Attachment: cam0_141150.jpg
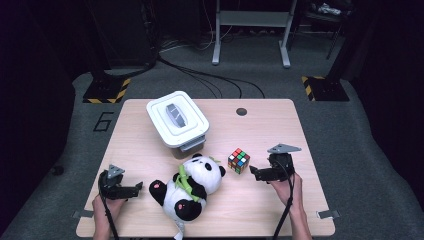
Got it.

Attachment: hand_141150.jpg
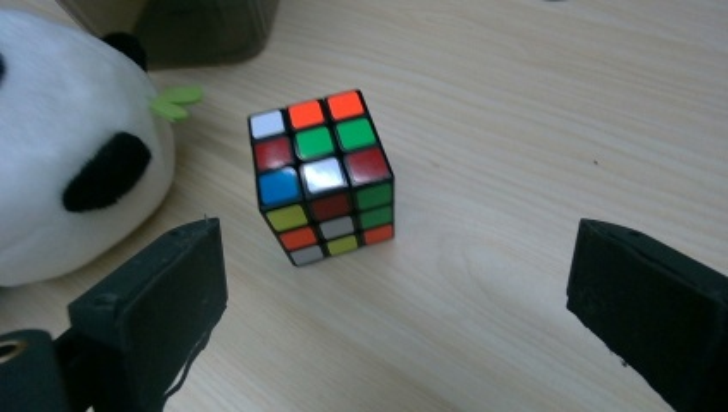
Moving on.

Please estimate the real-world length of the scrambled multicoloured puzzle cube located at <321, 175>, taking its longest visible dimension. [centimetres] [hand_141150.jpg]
7.7 cm
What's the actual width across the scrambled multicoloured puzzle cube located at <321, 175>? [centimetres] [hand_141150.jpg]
5.5 cm
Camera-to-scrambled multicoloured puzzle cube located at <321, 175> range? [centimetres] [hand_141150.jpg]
15.2 cm
